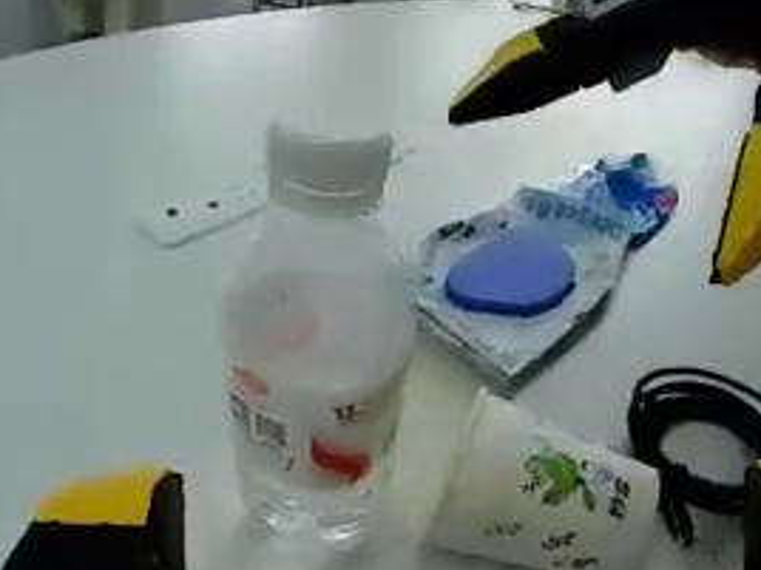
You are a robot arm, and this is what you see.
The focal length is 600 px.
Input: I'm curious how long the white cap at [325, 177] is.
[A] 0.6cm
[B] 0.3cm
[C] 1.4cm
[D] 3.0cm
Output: D
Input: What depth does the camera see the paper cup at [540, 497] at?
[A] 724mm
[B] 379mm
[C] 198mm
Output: C
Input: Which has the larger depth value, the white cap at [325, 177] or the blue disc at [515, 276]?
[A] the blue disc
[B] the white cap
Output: A
